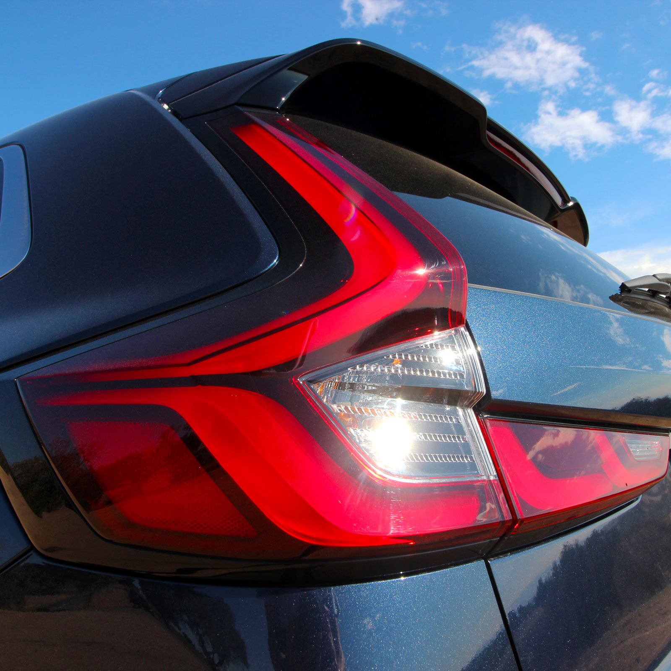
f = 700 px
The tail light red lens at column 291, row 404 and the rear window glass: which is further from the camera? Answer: rear window glass
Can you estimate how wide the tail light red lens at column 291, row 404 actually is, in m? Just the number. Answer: 0.372
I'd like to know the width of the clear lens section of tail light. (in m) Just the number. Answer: 0.163
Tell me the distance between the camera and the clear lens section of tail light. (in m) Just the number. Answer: 0.614
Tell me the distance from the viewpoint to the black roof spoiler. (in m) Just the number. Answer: 1.044
